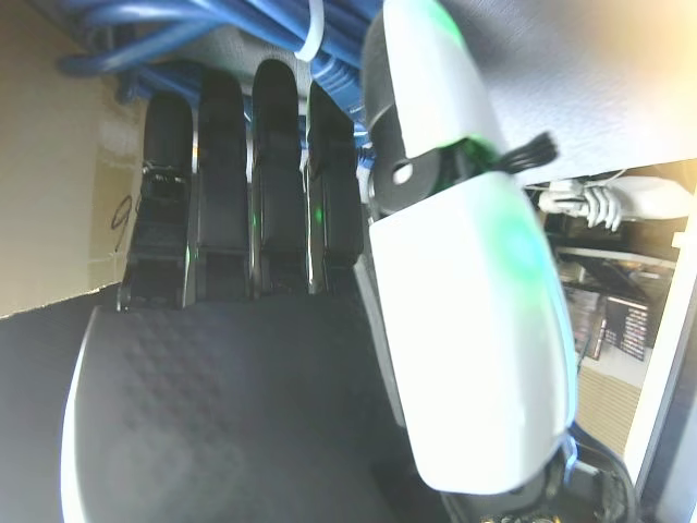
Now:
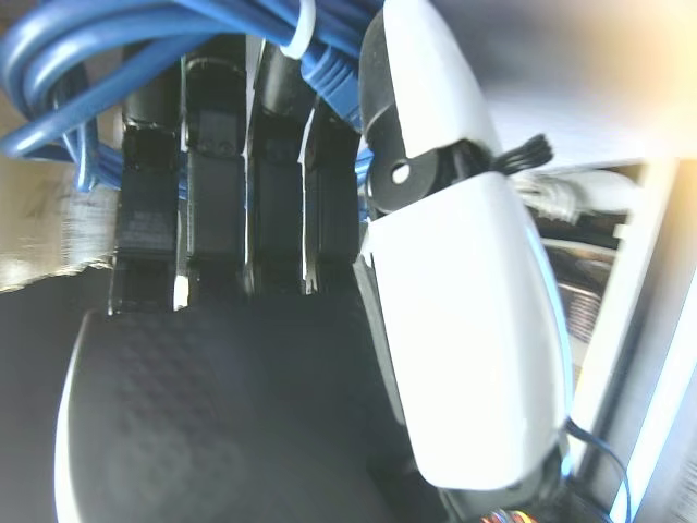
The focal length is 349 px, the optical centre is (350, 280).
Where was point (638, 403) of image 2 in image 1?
out of view
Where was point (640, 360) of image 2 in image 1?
out of view
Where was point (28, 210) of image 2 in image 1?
[115, 221]
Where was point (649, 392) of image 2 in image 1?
out of view
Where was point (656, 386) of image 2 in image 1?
out of view
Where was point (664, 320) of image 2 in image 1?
out of view
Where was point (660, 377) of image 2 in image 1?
out of view
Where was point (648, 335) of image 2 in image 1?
out of view
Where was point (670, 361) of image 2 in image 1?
out of view
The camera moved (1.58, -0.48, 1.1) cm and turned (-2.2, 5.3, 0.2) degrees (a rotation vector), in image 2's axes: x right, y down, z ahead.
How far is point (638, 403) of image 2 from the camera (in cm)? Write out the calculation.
Match in image 1: out of view, so can't triangulate
Depth by eye ≈ 33.2 cm
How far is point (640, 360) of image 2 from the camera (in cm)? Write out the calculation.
Match in image 1: out of view, so can't triangulate
Depth by eye ≈ 33.6 cm
